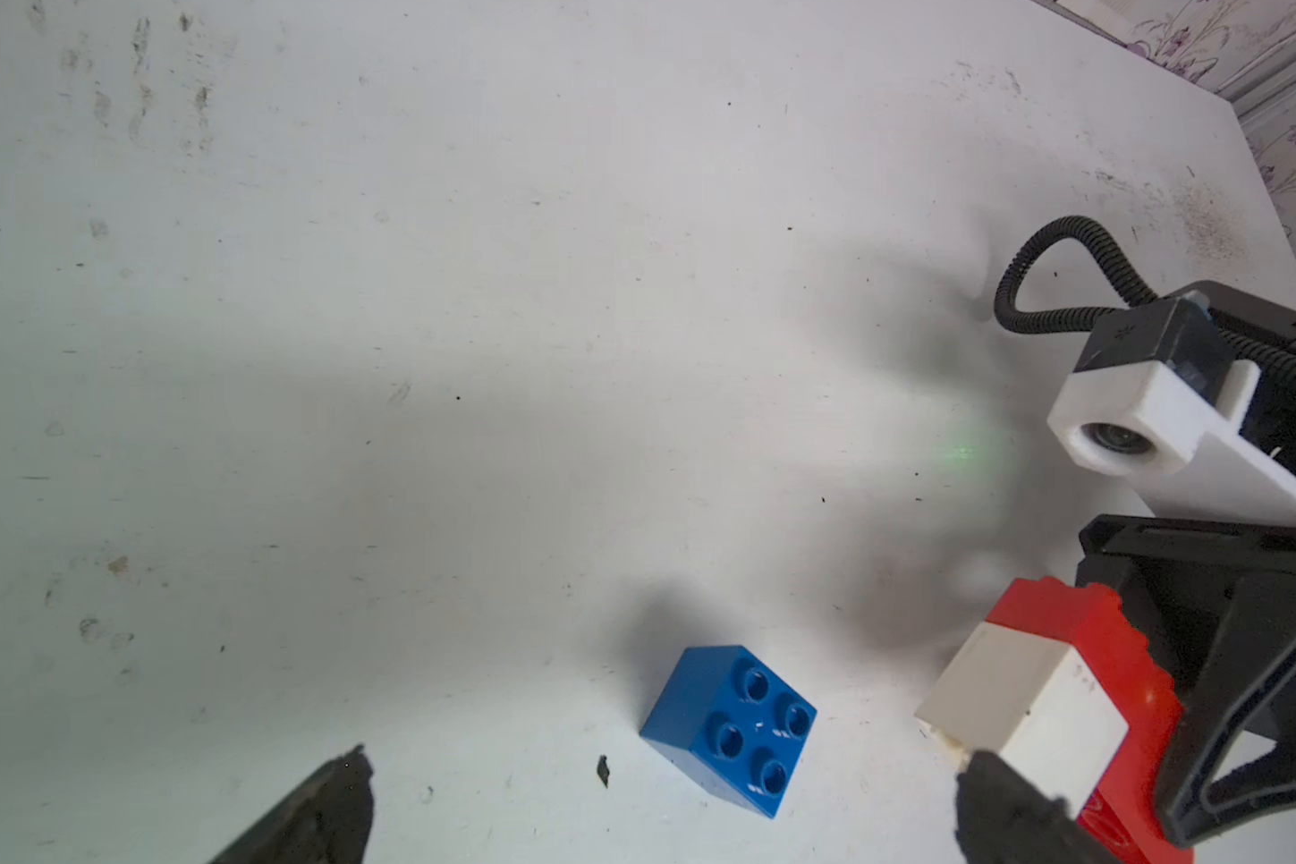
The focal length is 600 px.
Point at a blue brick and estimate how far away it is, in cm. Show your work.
Pixel: (730, 723)
Edge pixels: (664, 686), (798, 759)
Apparent size = sqrt((798 - 664)^2 + (759 - 686)^2) = 153 px
Physical size: about 4.6 cm
Distance = focal length * physical size / apparent size = 600 * 4.6 / 153 = 18.0 cm
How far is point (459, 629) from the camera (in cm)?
18.5
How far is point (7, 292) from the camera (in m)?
0.164
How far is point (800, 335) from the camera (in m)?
0.276
